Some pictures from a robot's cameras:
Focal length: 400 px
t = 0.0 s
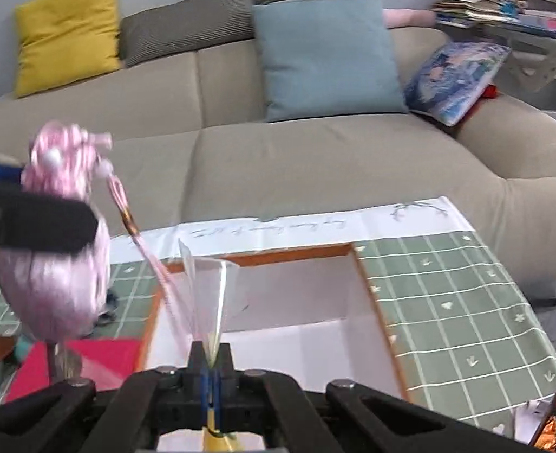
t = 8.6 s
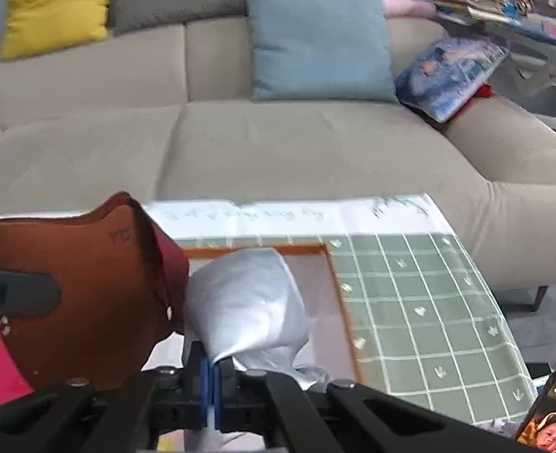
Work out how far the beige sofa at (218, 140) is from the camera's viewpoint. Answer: 90.0 centimeters
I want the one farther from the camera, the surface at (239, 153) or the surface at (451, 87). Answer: The surface at (451, 87)
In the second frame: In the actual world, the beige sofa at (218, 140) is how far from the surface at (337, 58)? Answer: 48.1 centimeters
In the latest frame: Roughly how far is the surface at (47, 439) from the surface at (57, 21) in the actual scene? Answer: 147.5 centimeters
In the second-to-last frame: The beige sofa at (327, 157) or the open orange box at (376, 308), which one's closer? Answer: The open orange box
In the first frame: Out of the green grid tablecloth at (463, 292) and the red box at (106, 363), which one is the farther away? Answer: The green grid tablecloth
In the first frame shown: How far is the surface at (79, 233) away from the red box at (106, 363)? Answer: 24.6 centimeters
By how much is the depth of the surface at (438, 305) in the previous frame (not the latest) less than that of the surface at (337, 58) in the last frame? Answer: 61.7 centimeters
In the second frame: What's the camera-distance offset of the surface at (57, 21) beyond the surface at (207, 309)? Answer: 99.0 centimeters
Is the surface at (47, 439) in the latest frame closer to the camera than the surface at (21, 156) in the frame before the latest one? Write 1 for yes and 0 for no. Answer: 1
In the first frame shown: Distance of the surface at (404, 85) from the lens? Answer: 121.4 centimeters
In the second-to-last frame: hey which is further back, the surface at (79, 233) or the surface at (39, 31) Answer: The surface at (39, 31)
